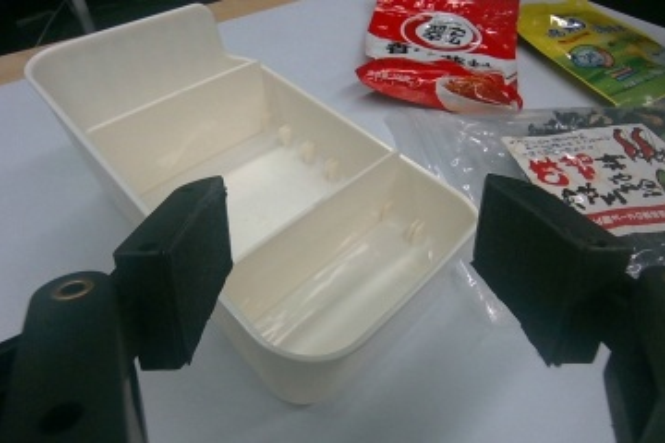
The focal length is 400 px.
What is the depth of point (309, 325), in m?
0.220
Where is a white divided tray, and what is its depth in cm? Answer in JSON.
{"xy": [178, 115], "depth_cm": 25.9}
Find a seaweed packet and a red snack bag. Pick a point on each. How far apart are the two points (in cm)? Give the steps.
Seaweed packet: at (612, 58), depth: about 39.5 cm
Red snack bag: at (442, 41), depth: about 42.6 cm
Offset in the image plane: about 16.3 cm
Depth offset = 42.6 - 39.5 = 3.1 cm
Distance = sqrt(offset in the image plane^2 + depth offset^2) = sqrt(16.3^2 + 3.1^2) = 16.6 cm
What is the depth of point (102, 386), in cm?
5.2
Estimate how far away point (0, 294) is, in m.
0.227
